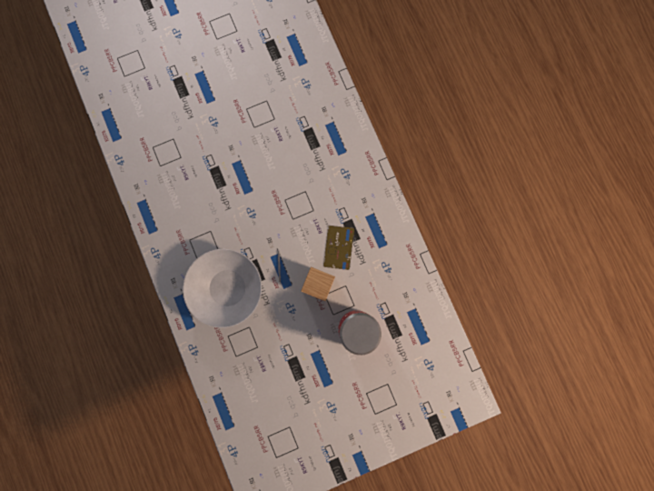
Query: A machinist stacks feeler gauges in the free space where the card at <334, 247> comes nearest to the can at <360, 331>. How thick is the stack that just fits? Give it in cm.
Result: 8.2
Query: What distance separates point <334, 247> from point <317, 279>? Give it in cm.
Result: 8.9
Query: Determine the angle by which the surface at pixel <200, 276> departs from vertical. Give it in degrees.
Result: 43
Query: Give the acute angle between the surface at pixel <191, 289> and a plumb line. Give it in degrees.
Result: 37
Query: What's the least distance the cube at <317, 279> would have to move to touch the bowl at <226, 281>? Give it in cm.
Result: 7.5
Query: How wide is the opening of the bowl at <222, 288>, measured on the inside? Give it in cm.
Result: 14.7
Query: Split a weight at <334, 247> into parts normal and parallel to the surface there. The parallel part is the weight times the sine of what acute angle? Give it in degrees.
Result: 0
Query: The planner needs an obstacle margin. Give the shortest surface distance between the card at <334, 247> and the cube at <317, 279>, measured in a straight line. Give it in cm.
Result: 1.1
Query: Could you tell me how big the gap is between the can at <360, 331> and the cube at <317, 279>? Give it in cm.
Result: 4.7
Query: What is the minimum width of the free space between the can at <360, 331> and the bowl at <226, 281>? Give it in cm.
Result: 15.9
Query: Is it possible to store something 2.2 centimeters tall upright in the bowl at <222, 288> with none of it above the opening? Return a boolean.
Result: True
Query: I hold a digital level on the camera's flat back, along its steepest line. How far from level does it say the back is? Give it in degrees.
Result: 6
